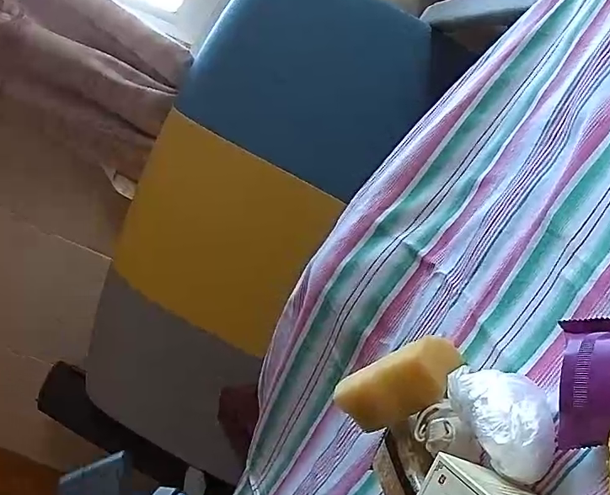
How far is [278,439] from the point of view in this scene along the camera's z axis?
55.9cm

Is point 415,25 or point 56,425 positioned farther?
point 56,425

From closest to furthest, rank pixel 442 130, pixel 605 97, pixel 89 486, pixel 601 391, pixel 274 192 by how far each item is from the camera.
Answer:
pixel 89 486 → pixel 601 391 → pixel 605 97 → pixel 442 130 → pixel 274 192

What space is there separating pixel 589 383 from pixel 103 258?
4.450 ft

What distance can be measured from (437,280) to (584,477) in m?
0.231

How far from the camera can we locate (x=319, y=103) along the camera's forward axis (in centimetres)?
96.4

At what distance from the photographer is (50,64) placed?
1.038 metres

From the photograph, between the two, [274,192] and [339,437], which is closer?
[339,437]

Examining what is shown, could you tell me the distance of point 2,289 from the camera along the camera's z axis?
1.361 metres

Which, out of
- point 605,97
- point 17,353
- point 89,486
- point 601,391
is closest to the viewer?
point 89,486

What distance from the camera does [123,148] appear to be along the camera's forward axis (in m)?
1.211

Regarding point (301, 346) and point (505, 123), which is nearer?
point (505, 123)

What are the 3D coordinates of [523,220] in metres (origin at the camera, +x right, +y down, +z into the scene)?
(0.150, -0.022, 0.338)

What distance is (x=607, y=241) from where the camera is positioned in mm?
254

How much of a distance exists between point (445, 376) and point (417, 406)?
2.5 centimetres

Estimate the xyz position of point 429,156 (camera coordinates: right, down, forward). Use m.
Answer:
(0.114, -0.088, 0.477)

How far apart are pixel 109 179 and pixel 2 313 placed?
0.544 meters

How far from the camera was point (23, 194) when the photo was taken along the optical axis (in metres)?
1.292

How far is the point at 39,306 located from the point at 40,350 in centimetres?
14.1

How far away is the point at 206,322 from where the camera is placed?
3.632 feet

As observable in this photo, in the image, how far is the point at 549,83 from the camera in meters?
0.388

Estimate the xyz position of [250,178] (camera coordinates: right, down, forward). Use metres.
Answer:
(-0.109, -0.136, 1.018)

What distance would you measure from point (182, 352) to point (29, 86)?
749 millimetres
